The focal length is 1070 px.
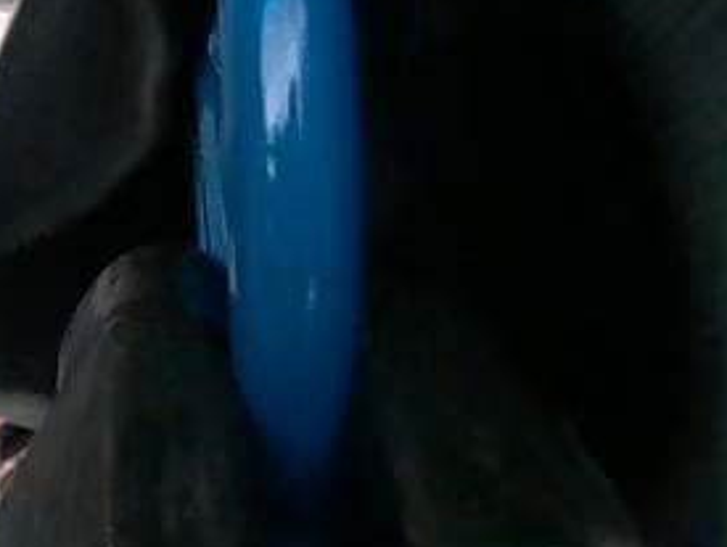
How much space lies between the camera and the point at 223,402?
6.4 centimetres

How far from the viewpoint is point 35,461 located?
6.4 cm

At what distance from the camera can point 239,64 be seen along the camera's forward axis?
0.069 m

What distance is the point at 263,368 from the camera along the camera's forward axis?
66 millimetres

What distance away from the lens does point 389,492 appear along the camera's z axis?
6.1cm

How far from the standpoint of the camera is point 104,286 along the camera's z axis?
0.080m

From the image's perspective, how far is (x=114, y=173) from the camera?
116mm

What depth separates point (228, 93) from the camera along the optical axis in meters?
0.070

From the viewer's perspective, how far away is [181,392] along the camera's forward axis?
0.064 metres

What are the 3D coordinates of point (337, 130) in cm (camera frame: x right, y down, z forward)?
(-0.2, -0.9, 6.8)
